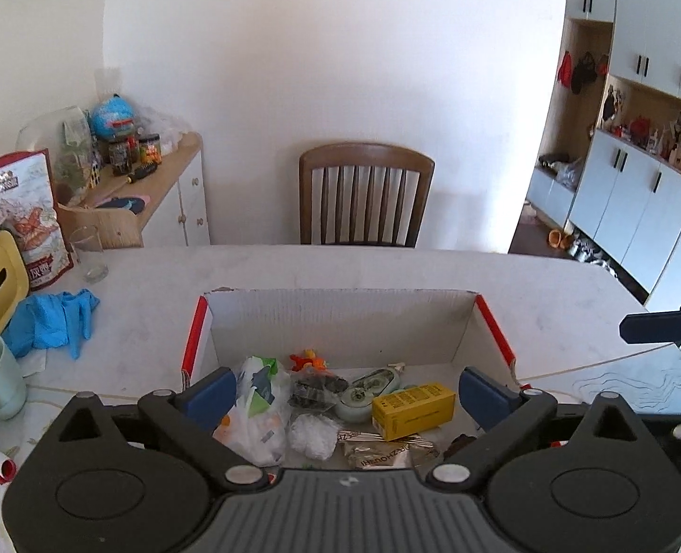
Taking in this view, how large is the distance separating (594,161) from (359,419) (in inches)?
106.79

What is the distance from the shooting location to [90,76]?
0.755 m

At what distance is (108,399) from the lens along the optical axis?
0.315 meters

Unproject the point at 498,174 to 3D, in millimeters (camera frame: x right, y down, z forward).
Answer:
(632, -412, 1283)

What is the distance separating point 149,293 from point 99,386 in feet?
0.574

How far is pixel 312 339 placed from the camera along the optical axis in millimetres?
361

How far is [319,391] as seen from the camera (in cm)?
31.9

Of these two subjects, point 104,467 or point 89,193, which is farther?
point 89,193

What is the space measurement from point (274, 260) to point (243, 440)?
1.109 ft

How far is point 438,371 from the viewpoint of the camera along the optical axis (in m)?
0.395

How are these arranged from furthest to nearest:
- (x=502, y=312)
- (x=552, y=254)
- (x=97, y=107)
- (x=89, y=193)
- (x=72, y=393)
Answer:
1. (x=552, y=254)
2. (x=97, y=107)
3. (x=89, y=193)
4. (x=502, y=312)
5. (x=72, y=393)

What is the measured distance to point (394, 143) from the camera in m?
1.162

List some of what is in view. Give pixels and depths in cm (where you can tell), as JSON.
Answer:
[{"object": "table", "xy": [541, 293], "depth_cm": 54.8}, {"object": "green tape case", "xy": [366, 389]}]

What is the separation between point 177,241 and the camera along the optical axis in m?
0.821

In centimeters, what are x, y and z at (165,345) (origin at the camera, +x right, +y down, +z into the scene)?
(-21.6, 8.4, 39.4)

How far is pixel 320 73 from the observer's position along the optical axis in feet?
3.239

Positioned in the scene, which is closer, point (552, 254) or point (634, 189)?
point (634, 189)

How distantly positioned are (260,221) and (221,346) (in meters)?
0.965
